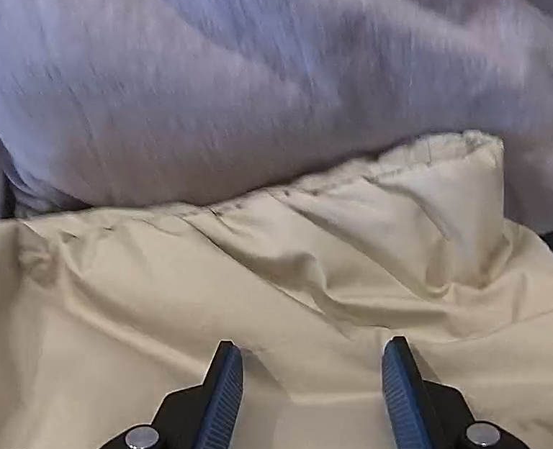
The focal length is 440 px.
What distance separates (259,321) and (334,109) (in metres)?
0.093

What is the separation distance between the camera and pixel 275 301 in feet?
0.500

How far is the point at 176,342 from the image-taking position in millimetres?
147

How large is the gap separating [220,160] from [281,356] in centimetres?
9.8

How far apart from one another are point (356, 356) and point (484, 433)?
0.223 feet

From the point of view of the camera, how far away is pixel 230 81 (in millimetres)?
179

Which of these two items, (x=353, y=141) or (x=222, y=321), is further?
(x=353, y=141)

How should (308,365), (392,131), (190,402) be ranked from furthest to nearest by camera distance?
(392,131)
(308,365)
(190,402)

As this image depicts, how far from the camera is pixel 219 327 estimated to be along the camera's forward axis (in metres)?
0.147

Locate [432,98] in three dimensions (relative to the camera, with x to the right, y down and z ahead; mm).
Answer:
(67, -56, 182)

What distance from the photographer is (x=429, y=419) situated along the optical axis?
0.274 feet

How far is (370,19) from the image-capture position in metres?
0.164

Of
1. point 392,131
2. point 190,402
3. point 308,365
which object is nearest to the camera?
point 190,402

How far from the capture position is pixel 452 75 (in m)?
0.176

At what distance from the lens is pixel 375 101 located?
0.182 m

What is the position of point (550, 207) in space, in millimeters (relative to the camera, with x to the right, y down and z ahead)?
(152, -11, 215)

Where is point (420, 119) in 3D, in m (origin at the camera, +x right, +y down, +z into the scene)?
(0.063, -0.047, 0.187)

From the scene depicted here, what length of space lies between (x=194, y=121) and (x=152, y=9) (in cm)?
5.3

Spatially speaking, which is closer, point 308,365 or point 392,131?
point 308,365

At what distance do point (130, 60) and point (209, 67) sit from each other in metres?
0.036

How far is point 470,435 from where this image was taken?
7.3 cm

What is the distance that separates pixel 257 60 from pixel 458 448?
0.154 metres
